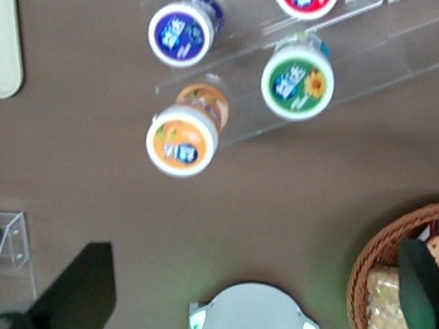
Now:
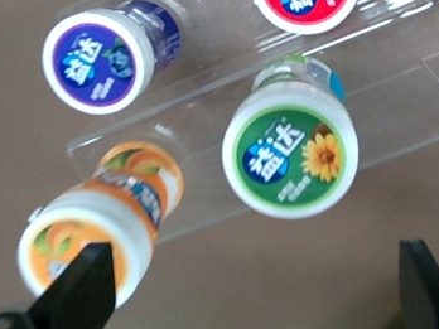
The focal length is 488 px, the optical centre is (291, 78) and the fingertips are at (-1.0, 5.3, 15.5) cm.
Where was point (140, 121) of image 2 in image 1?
[202, 72]
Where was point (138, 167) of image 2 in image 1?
[205, 97]
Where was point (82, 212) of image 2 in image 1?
[183, 115]
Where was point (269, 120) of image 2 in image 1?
[287, 64]
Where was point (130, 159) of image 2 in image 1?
[199, 93]
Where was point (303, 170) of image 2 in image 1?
[304, 92]
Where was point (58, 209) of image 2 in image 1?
[169, 114]
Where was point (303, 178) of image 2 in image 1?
[304, 96]
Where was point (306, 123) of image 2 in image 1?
[306, 66]
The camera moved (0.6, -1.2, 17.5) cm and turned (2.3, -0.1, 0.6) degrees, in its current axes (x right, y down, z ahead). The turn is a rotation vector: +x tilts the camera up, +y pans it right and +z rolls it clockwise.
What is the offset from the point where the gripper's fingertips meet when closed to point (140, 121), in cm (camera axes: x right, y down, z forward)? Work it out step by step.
In image 1: (202, 72)
Lens distortion: small
Without the rotation = (202, 72) rotated by (-2.3, 0.1, -0.6) degrees = (203, 93)
Parallax in x = 203 - 140 = 63 px
Pixels from centre = 203 - 291 = -88 px
Depth = (focal length × move right - pixels from centre × move ahead) / parallax = (488 × 0.6 - (-88) × 17.5) / 63 = (292.8 - (-1540)) / 63 = 1832.8 / 63 = 29.1 cm
Right of the camera = (x - centre x) × depth / focal length = (140 - 291) × 29.1 / 488 = -9.0 cm
Down from the camera = (y - centre y) × depth / focal length = (121 - 78) × 29.1 / 488 = 2.6 cm
Offset = (right, down, depth) - fingertips = (-9.0, 2.6, 29.1) - (-1.0, 5.3, 15.5) = (-8.0, -2.7, 13.6) cm
Would the fingertips close on that exact spot? no
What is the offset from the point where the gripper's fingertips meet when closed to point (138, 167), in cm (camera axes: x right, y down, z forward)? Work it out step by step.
In image 1: (205, 97)
Lens distortion: small
Without the rotation = (205, 97) rotated by (-2.3, 0.1, -0.6) degrees = (206, 118)
Parallax in x = 206 - 138 = 68 px
Pixels from centre = 206 - 291 = -85 px
Depth = (focal length × move right - pixels from centre × move ahead) / parallax = (488 × 0.6 - (-85) × 17.5) / 68 = (292.8 - (-1487.5)) / 68 = 1780.3 / 68 = 26.2 cm
Right of the camera = (x - centre x) × depth / focal length = (138 - 291) × 26.2 / 488 = -8.2 cm
Down from the camera = (y - centre y) × depth / focal length = (167 - 78) × 26.2 / 488 = 4.8 cm
Offset = (right, down, depth) - fingertips = (-8.2, 4.8, 26.2) - (-1.0, 5.3, 15.5) = (-7.2, -0.5, 10.7) cm
Would the fingertips close on that exact spot? no
